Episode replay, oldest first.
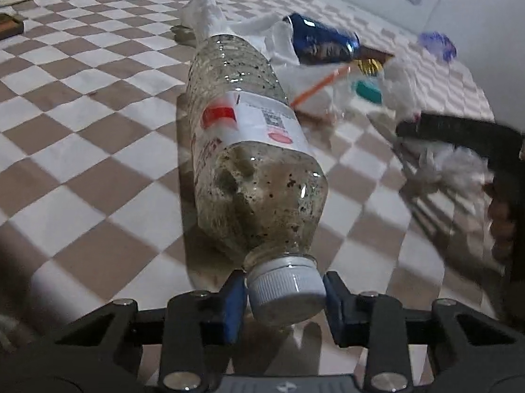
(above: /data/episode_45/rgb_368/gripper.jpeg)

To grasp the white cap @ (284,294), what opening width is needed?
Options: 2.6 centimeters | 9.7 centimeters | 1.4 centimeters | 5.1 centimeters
2.6 centimeters

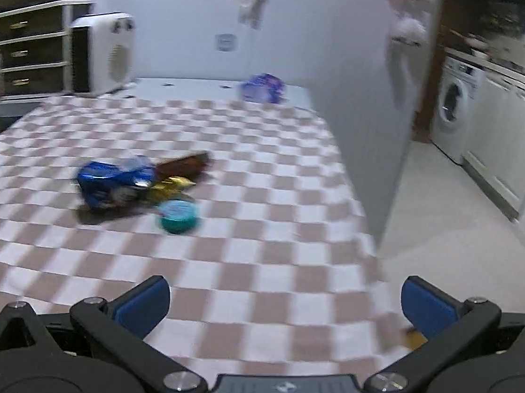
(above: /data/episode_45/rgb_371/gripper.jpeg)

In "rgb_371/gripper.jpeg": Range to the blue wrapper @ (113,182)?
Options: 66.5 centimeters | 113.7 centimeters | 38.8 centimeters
38.8 centimeters

